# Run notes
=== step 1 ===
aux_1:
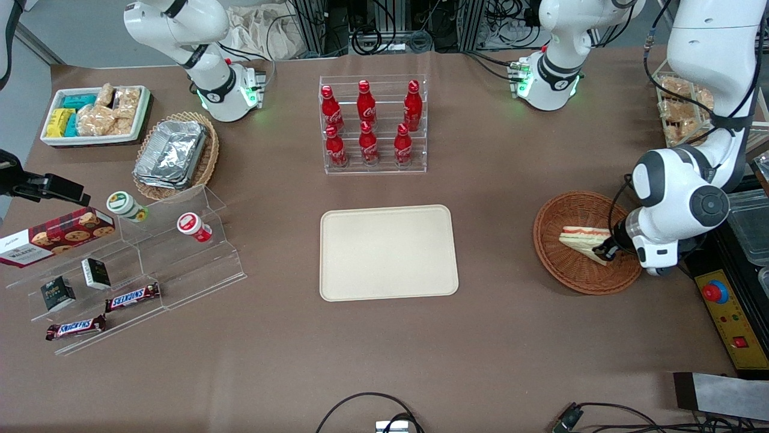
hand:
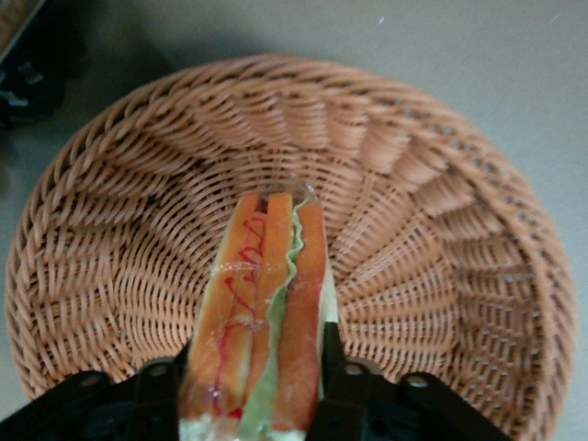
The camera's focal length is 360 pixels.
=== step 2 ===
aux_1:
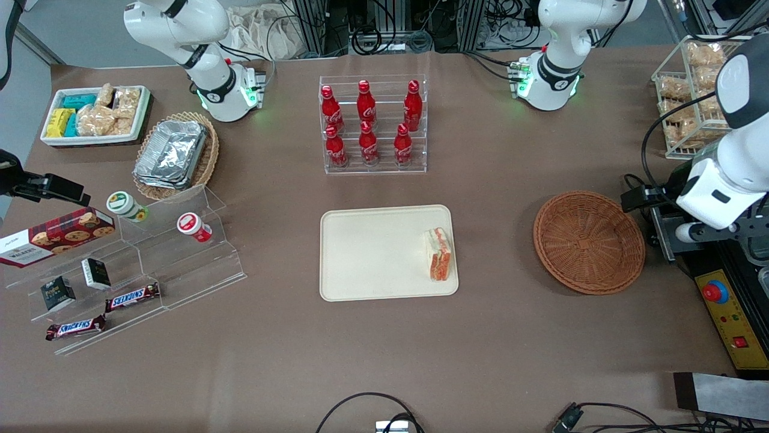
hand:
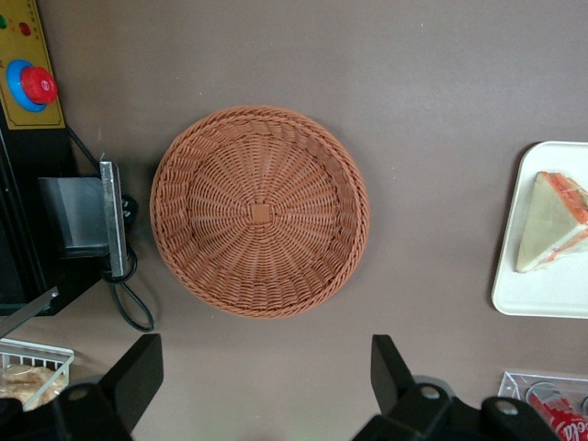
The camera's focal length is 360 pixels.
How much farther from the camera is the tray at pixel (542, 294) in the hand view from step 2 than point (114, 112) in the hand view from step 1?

15.5 in

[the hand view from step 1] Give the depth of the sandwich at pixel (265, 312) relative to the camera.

5.2 in

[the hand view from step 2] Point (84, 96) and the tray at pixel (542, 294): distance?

29.1 in

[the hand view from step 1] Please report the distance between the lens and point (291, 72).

6.0 in

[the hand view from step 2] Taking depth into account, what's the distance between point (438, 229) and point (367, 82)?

9.3 in

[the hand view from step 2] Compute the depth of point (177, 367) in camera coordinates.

24.3 in

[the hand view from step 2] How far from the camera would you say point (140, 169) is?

20.4 in

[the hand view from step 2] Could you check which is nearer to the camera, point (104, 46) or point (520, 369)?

Point (104, 46)

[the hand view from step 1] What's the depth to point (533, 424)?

7.0 in

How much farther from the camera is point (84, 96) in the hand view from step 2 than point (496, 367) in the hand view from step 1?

11.6 in

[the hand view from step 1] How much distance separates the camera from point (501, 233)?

6.5 in

